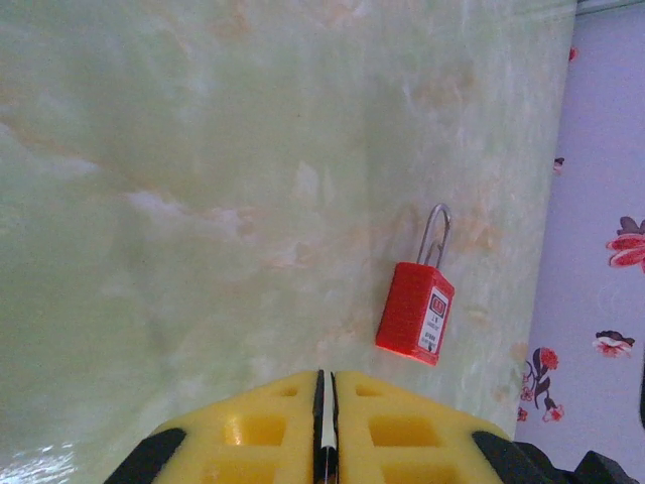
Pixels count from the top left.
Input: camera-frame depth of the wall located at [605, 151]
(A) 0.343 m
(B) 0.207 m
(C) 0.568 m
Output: C
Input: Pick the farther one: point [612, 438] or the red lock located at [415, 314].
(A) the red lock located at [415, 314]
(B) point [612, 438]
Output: B
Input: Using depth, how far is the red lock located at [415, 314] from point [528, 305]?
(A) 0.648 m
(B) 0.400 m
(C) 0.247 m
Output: B
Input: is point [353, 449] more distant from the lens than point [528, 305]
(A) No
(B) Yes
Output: A
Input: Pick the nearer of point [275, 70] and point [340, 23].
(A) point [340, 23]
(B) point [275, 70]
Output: B
